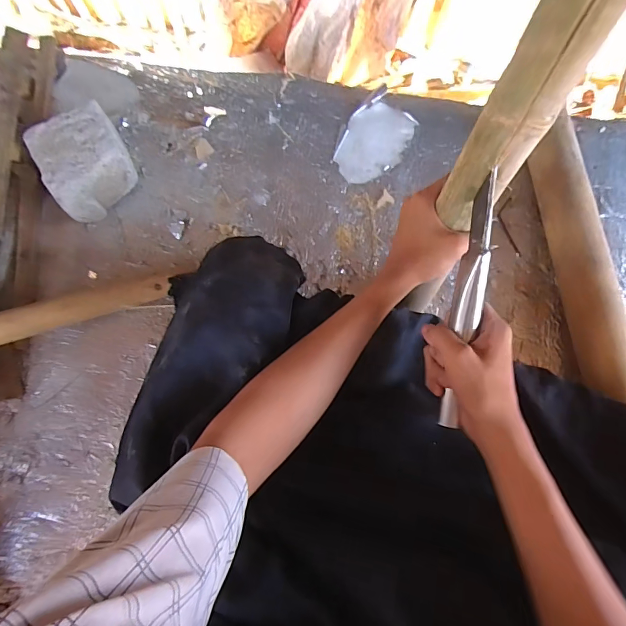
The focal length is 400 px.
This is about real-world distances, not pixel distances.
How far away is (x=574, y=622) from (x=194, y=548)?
285 millimetres

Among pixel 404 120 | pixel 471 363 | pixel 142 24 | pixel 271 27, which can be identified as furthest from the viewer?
pixel 142 24

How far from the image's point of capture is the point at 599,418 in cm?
43.2

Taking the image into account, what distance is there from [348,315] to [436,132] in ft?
1.337

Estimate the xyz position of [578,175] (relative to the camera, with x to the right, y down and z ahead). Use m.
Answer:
(0.377, -0.195, 0.569)

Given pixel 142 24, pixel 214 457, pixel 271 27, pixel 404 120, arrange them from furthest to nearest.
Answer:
1. pixel 142 24
2. pixel 271 27
3. pixel 404 120
4. pixel 214 457

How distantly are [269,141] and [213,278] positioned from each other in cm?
30.2

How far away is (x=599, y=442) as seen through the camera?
16.38 inches

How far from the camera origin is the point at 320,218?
63.5 centimetres

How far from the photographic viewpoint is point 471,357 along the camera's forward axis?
1.219 feet

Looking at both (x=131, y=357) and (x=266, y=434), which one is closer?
(x=266, y=434)

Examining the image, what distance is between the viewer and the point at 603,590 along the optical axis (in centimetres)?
29.9

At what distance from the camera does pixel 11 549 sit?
490 millimetres

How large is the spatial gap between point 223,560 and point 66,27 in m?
1.818

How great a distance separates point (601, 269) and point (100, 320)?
0.688m

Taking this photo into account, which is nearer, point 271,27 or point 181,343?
point 181,343

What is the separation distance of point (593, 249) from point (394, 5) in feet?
2.853

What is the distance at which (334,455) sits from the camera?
16.83 inches

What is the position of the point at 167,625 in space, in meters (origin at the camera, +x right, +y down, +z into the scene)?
(-0.079, 0.169, 0.217)

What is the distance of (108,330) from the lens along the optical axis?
0.568 meters

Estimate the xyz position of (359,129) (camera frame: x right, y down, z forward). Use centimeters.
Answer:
(7.8, -30.6, 67.2)

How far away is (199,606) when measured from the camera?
25.4cm

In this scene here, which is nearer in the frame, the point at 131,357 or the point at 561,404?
the point at 561,404
